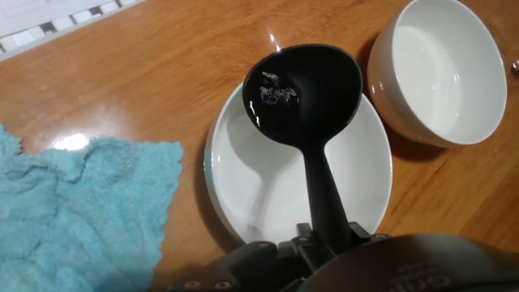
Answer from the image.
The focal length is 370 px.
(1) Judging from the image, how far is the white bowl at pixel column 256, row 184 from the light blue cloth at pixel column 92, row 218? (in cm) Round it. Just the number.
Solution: 15
